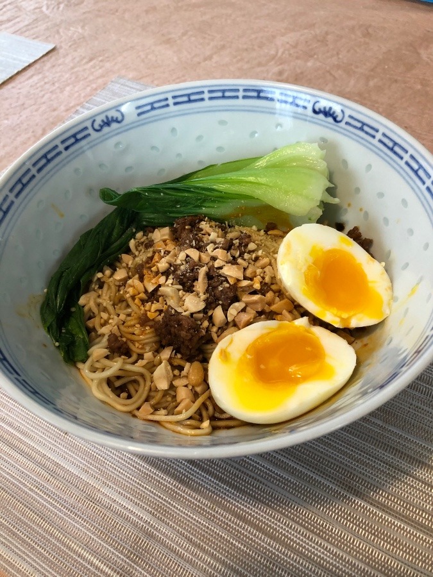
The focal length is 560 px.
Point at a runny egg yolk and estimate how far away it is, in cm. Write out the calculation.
Position in the image: (279, 367)
Edges: (235, 396), (319, 340)
Apparent span = sqrt((319 - 235)^2 + (396 - 340)^2) = 101 px
Real span ≈ 3.7 cm
Distance = focal length * real span / apparent span = 560 * 3.7 / 101 = 20.5 cm
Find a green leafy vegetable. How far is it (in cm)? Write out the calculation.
Position in the image: (166, 202)
Edges: (40, 309), (322, 153)
Apparent span = sqrt((322 - 40)^2 + (309 - 153)^2) = 322 px
Real span ≈ 14.2 cm
Distance = focal length * real span / apparent span = 560 * 14.2 / 322 = 24.7 cm
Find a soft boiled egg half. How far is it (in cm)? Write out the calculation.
Position in the image: (278, 370)
Edges: (210, 384), (355, 354)
Apparent span = sqrt((355 - 210)^2 + (384 - 354)^2) = 148 px
Real span ≈ 5.4 cm
Distance = focal length * real span / apparent span = 560 * 5.4 / 148 = 20.4 cm
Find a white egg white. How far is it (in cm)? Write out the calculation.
Position in the image: (296, 394)
Edges: (210, 380), (355, 365)
Apparent span = sqrt((355 - 210)^2 + (380 - 365)^2) = 146 px
Real span ≈ 5.2 cm
Distance = focal length * real span / apparent span = 560 * 5.2 / 146 = 19.9 cm
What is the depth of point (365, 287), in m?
0.217
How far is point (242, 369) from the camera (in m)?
0.205
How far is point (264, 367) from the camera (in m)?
0.208
